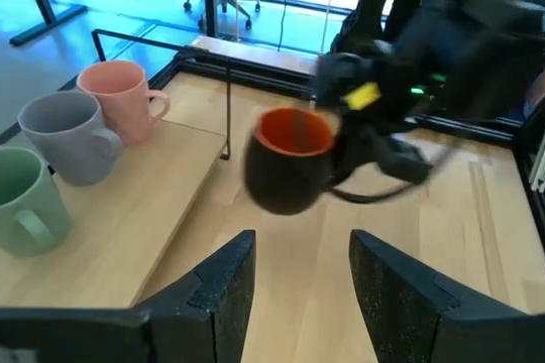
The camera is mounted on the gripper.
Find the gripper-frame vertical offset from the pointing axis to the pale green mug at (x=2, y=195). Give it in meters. Down by 0.079 meters.
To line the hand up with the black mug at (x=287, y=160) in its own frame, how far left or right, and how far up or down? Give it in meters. Right by 0.005 meters, then down by 0.035 meters.
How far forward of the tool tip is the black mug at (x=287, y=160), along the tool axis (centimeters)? 22.2 centimeters.
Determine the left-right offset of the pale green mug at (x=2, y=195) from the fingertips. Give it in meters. Left by 0.313 meters.
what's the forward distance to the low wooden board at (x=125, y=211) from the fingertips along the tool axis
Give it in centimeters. 29.3 centimeters.
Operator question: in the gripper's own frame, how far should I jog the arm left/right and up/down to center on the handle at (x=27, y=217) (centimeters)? Left by 25.5 centimeters, then down by 8.5 centimeters.
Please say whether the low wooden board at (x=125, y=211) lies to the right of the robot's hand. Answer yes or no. No.
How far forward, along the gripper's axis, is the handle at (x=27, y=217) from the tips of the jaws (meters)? 0.195 meters.
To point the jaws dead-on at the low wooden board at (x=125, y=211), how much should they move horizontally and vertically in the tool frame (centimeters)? Left by 20.2 centimeters, then down by 12.3 centimeters.
